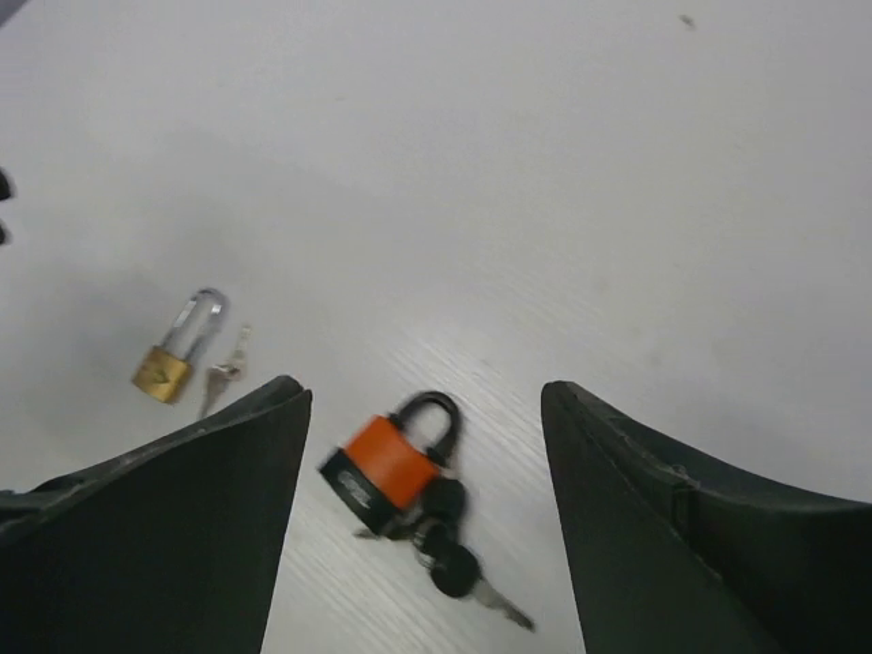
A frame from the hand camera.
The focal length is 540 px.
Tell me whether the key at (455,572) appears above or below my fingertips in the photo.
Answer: below
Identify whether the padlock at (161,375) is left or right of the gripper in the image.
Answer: left
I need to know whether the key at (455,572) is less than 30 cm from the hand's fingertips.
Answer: yes
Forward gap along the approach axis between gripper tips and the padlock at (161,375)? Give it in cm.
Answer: ~9.6 cm
